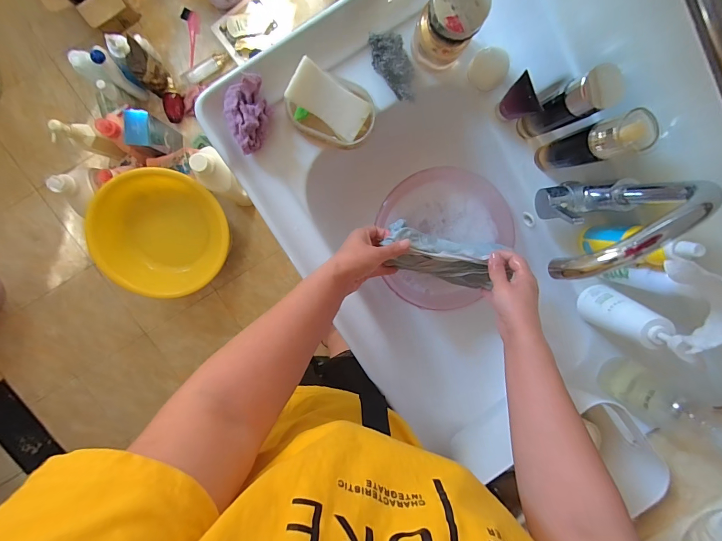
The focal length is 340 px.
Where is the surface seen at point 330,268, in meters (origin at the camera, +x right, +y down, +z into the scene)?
(-0.035, -0.002, 0.396)

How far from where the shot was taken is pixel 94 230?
95.8 cm

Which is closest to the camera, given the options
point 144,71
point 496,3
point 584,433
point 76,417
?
point 584,433

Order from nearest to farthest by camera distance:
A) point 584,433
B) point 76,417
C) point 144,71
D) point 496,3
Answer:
1. point 584,433
2. point 496,3
3. point 144,71
4. point 76,417

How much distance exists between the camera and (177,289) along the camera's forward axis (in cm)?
107.4

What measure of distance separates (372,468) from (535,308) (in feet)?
0.97

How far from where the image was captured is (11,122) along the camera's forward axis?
3.604ft

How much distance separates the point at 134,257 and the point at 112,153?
32.3 centimetres

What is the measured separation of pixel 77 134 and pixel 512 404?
121.4cm

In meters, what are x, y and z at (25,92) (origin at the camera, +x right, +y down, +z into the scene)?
(-1.061, -0.562, 1.072)

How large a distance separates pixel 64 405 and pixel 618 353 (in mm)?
1679

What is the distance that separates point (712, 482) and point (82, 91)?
1.77 metres

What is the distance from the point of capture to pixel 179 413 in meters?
0.24

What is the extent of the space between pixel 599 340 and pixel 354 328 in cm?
42.1

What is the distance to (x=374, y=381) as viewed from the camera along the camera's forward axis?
1.785ft

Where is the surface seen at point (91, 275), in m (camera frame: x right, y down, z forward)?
(-0.952, 0.018, 1.198)

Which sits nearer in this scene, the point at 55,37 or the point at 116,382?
the point at 55,37

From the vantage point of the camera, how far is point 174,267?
3.504 ft

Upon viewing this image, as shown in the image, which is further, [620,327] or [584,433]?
[620,327]

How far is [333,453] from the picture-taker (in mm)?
244

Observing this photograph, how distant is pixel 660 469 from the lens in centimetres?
45.7

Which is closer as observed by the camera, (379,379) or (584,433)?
(584,433)

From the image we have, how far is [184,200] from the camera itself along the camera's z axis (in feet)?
3.39
